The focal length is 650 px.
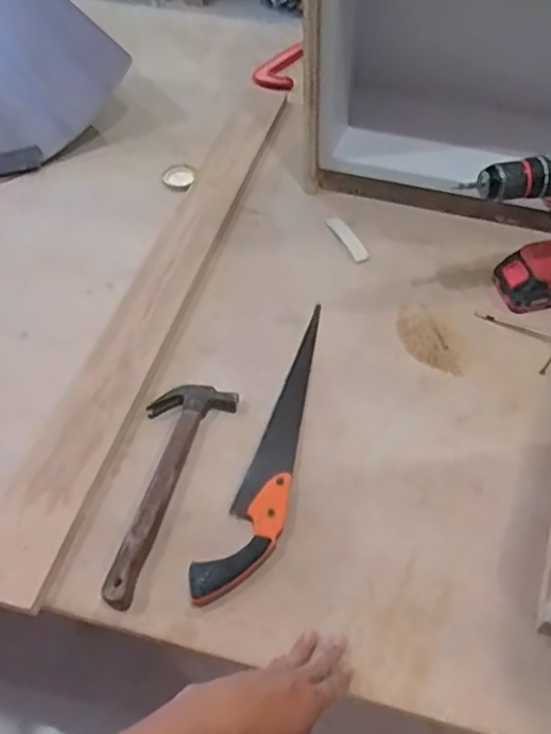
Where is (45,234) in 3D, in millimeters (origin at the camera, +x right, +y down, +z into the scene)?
(-352, -202, 1002)

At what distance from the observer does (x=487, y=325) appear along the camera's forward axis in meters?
0.836

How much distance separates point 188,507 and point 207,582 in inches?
3.71

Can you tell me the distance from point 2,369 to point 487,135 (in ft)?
2.673

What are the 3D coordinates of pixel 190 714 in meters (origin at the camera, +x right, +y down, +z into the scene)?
(-0.059, 0.240, 0.452)

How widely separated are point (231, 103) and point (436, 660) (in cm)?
92.7

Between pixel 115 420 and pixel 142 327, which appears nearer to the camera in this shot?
pixel 115 420

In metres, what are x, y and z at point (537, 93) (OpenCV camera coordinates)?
(0.407, -0.425, 0.990)

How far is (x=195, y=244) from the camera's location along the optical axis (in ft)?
3.017

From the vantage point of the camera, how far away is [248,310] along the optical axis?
0.859m

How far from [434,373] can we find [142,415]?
35.5 cm

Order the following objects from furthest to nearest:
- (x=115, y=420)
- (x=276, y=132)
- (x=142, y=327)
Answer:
1. (x=276, y=132)
2. (x=142, y=327)
3. (x=115, y=420)

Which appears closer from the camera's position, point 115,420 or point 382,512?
point 382,512

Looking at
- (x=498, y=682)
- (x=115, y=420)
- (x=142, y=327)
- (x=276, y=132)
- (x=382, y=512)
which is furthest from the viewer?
(x=276, y=132)

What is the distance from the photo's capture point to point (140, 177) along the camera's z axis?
3.431 ft

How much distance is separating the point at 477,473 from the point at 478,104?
622 millimetres

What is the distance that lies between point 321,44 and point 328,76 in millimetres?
57

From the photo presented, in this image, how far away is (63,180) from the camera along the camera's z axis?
1053 millimetres

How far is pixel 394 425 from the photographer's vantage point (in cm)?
73.6

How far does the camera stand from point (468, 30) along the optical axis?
36.85 inches

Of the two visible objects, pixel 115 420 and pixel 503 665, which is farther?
pixel 115 420

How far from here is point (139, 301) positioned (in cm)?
84.5

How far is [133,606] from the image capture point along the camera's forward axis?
63.2cm
